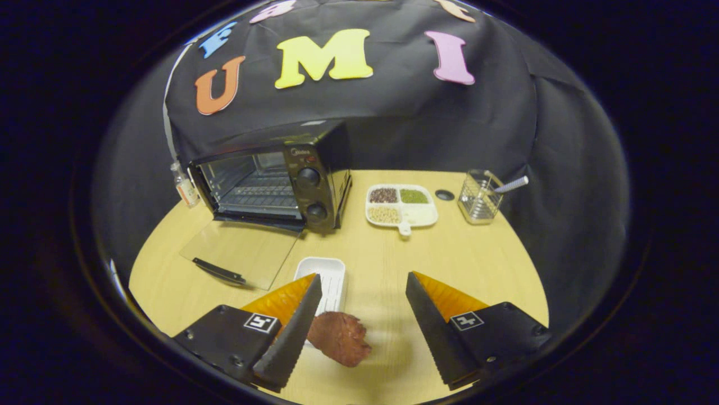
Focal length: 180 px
The image puts the wooden table near (393,259) at a depth of 29.4 cm.
The wooden table near (393,259) lies at a distance from the toaster oven near (275,180) of about 39.1 cm.
The white tray near (331,275) has a depth from the camera of 25.7 cm.
From where the picture was taken, the toaster oven near (275,180) is about 46.2 cm away.
From the camera's viewpoint, the farther of the point at (471,210) and the point at (430,268) is the point at (471,210).
